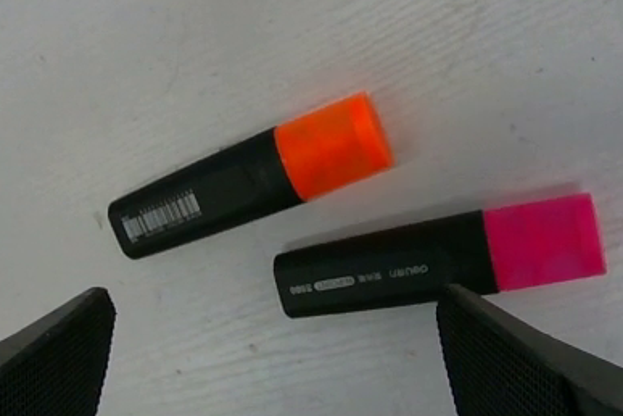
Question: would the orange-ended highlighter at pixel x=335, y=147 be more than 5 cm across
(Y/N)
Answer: N

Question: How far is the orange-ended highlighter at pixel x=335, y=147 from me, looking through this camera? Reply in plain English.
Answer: Measured from the camera, the orange-ended highlighter at pixel x=335, y=147 is 20 cm away.

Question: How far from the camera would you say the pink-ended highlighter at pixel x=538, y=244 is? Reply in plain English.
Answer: The pink-ended highlighter at pixel x=538, y=244 appears at a camera distance of 19 cm.

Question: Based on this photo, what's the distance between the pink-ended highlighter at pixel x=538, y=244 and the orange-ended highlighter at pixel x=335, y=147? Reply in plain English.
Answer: The orange-ended highlighter at pixel x=335, y=147 lies at a distance from the pink-ended highlighter at pixel x=538, y=244 of about 7 cm.

